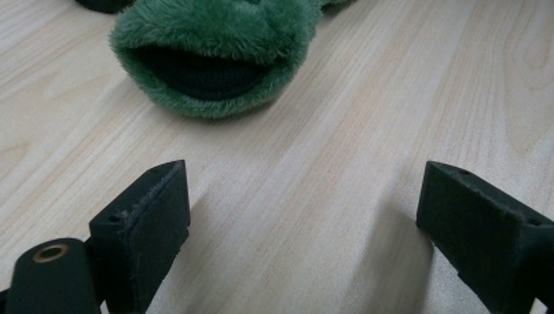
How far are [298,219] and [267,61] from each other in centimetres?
5.4

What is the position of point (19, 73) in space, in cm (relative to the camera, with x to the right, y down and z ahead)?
(-11.7, -3.8, 13.4)

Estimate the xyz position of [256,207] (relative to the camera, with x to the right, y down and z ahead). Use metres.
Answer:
(-0.007, 0.018, 0.104)

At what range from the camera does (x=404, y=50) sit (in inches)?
5.61

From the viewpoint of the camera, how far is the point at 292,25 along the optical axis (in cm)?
9.6

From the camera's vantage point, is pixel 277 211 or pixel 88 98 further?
pixel 88 98

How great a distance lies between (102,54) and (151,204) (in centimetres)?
10.9

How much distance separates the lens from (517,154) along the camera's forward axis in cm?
11.5

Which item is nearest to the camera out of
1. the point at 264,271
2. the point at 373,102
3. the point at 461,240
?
the point at 461,240

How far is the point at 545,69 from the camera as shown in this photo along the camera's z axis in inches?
5.39

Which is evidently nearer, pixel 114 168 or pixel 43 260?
pixel 43 260

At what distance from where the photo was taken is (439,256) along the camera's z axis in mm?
96

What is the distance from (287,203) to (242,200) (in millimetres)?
16

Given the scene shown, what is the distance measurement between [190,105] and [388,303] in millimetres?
92

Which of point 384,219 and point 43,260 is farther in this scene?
point 384,219

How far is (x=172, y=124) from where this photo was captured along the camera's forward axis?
0.121 m

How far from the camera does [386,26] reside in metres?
0.150

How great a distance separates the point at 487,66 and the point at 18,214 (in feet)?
0.659

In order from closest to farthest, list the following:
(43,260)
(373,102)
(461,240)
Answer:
(43,260)
(461,240)
(373,102)

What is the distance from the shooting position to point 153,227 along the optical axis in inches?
2.61

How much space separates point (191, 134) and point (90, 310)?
8.3 centimetres

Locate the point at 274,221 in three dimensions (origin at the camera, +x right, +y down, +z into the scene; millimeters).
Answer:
(-1, 22, 102)

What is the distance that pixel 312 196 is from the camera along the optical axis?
0.348 feet
